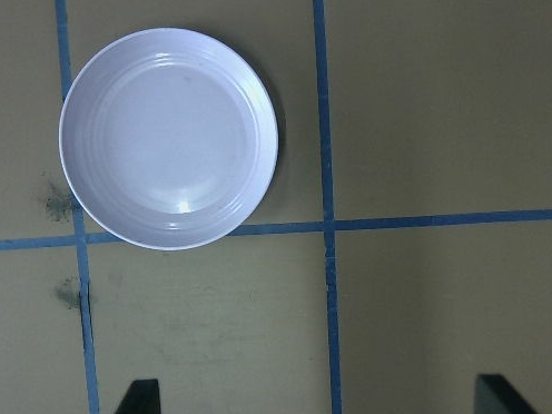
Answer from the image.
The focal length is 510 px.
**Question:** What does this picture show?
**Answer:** It shows a view from above of a pale round plate resting on a brownish surface marked with blue tape, with dark gripper tips poking in at the bottom.

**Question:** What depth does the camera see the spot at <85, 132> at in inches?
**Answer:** 18.7

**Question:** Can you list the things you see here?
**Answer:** There is a round pale plate, strips of blue tape, a brownish flat surface with dark smudges, and two dark gripper tips at the bottom edge.

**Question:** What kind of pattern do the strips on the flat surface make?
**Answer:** The blue strips cross each other to form a grid of straight lines.

